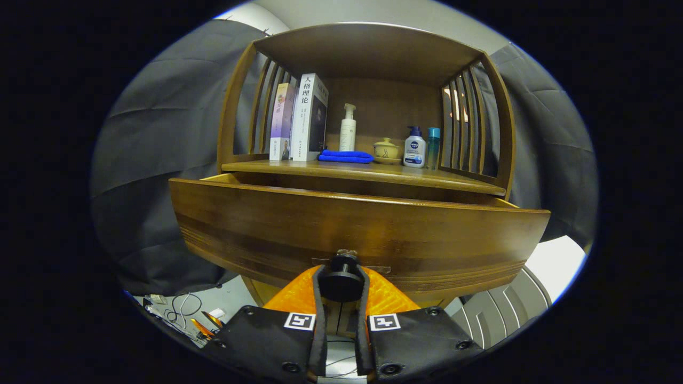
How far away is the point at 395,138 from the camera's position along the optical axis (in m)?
0.53

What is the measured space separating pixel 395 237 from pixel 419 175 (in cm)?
17.1

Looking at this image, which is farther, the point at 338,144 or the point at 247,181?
the point at 338,144

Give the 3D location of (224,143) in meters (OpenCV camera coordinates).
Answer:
(-0.241, -0.127, 0.270)

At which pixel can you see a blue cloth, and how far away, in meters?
(345,156), 0.421 meters

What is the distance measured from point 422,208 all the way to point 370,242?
58 millimetres

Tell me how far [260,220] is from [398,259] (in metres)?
0.14

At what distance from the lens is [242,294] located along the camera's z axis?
0.72 m

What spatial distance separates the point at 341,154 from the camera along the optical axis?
1.375 ft

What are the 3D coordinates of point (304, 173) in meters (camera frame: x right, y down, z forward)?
(-0.062, -0.045, 0.260)

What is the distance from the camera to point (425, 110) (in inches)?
19.09

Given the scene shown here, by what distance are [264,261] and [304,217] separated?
84mm

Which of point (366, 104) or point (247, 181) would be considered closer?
point (247, 181)

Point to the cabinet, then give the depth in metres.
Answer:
(368,176), 0.249 metres

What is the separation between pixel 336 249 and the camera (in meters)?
0.16

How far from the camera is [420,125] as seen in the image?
50.5cm

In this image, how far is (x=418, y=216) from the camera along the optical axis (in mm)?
140

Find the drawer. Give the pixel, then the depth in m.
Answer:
(352, 234), 0.153 m

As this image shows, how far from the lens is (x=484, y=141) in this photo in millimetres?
278

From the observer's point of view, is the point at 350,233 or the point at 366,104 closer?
the point at 350,233
